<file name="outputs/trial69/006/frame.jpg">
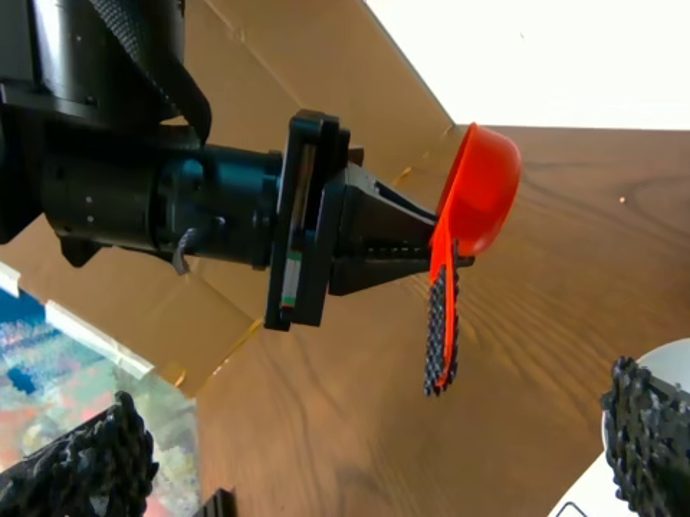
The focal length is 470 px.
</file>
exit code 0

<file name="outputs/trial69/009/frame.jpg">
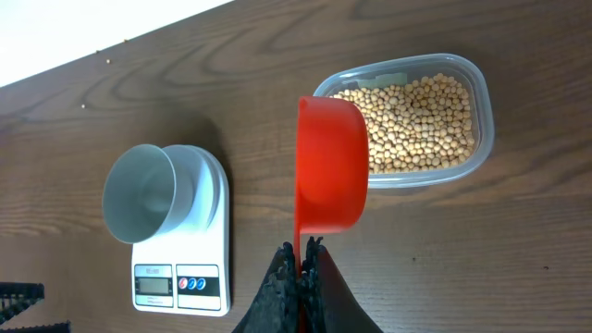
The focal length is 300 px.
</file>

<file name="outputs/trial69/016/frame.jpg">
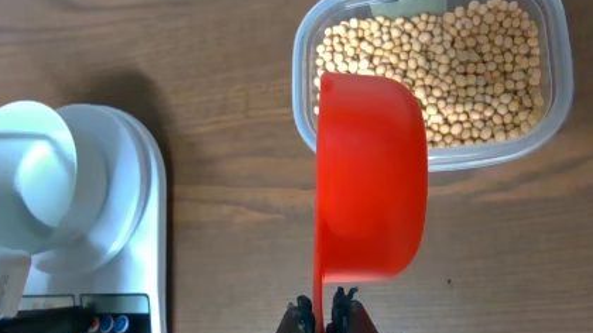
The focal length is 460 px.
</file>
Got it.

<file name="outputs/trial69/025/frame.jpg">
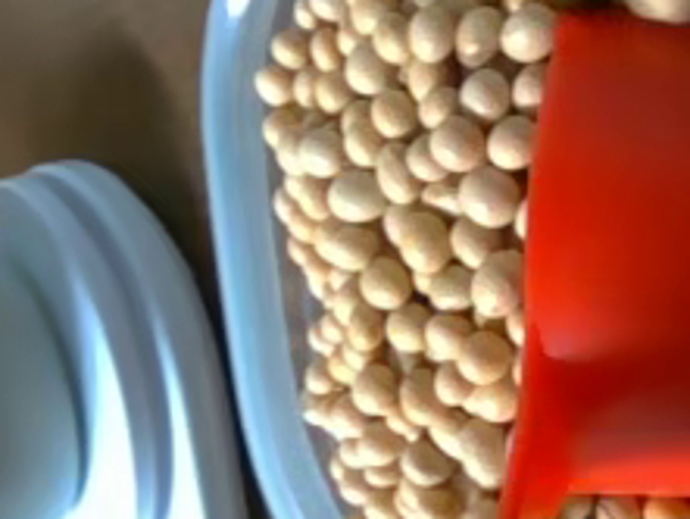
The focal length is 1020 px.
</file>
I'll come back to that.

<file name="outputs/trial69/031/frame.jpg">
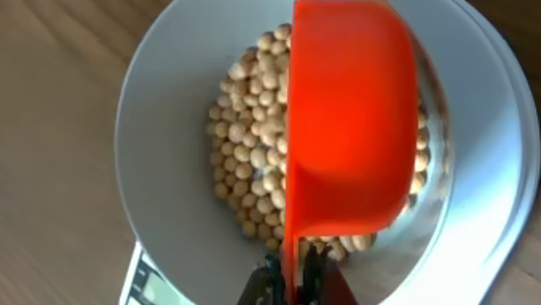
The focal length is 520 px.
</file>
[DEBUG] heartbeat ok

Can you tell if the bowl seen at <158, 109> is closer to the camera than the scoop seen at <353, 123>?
no

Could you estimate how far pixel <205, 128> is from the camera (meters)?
Around 0.217 metres.

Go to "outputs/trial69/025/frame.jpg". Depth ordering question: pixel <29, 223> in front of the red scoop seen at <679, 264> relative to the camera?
no

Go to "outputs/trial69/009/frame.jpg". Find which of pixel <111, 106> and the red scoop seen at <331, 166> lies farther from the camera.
That would be pixel <111, 106>.

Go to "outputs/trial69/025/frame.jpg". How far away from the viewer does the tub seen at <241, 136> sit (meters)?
Its depth is about 0.158 metres.

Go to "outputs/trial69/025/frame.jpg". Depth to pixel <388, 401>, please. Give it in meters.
It's roughly 0.149 metres from the lens.

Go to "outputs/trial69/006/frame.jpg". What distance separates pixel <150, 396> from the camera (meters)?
Roughly 0.985 metres.

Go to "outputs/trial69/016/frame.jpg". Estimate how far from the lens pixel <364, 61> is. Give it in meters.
Approximately 0.297 metres.

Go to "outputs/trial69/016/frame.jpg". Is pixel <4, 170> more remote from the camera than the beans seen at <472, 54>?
yes

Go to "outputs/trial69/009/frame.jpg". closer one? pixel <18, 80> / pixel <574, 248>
That's pixel <574, 248>.

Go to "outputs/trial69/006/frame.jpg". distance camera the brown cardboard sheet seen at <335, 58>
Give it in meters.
The brown cardboard sheet seen at <335, 58> sits about 0.903 metres away.

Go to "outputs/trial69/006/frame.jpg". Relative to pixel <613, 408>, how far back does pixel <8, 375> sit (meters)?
That's about 0.817 metres.

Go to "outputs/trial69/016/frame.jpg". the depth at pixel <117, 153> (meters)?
I'd say 0.368 metres.

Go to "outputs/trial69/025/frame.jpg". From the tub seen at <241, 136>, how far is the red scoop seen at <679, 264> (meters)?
Looks like 0.078 metres.

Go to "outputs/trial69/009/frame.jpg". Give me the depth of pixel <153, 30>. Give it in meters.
The camera is 0.540 metres from pixel <153, 30>.

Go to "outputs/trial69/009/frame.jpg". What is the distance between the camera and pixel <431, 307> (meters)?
Maybe 0.295 metres.

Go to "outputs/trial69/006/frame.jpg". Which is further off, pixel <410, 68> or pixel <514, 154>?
Pixel <410, 68> sits farther back.

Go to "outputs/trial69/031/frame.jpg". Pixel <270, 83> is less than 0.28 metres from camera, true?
yes

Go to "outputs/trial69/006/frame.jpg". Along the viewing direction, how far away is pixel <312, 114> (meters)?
Depth: 0.207 metres.

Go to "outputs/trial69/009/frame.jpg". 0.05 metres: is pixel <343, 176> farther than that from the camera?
yes

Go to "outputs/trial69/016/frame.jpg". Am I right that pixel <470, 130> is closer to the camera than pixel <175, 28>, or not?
yes

